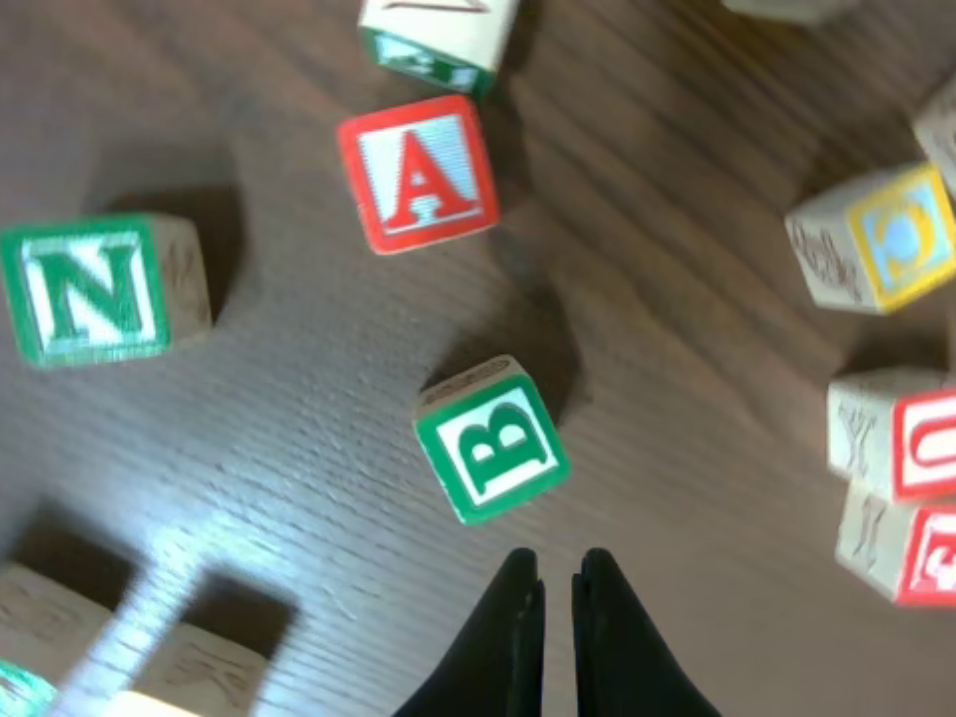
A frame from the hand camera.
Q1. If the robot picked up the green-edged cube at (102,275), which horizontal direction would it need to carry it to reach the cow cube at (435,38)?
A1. right

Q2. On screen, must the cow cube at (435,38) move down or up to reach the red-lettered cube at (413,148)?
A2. down

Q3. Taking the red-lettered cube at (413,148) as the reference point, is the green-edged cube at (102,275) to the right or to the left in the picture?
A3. left

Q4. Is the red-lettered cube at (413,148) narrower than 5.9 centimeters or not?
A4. yes

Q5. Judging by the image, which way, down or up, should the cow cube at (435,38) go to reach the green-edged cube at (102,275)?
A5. down

